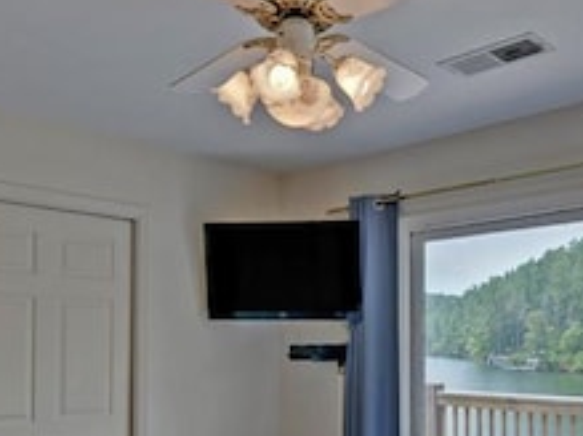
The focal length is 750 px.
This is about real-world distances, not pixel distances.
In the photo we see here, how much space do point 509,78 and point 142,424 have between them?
2441 mm

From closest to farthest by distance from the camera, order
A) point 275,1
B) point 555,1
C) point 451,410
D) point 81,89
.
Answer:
point 275,1 → point 555,1 → point 81,89 → point 451,410

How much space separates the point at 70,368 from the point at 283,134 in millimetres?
1569

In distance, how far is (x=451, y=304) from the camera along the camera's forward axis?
153 inches

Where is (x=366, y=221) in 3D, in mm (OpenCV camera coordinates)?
(405, 39, 3979)

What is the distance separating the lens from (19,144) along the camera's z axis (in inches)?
142

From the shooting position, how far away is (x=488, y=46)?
8.83ft

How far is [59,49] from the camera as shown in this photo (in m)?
2.85

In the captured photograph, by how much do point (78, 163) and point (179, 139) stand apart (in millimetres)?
515

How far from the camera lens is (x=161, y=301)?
4.02 m

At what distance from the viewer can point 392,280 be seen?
387 centimetres

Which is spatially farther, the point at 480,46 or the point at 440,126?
the point at 440,126

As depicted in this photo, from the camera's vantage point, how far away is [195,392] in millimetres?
4098

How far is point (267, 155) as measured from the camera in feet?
14.0

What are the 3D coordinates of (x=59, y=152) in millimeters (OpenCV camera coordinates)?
(-1087, -282, 3732)

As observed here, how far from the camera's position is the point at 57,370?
143 inches

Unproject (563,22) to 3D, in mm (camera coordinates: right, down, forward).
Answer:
(895, -624, 2502)

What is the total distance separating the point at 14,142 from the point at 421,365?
226 cm

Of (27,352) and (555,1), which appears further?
(27,352)

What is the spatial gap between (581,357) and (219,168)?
7.36ft

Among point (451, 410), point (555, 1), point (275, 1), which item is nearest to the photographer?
point (275, 1)

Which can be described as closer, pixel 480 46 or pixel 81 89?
pixel 480 46

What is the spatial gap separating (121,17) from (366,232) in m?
1.83
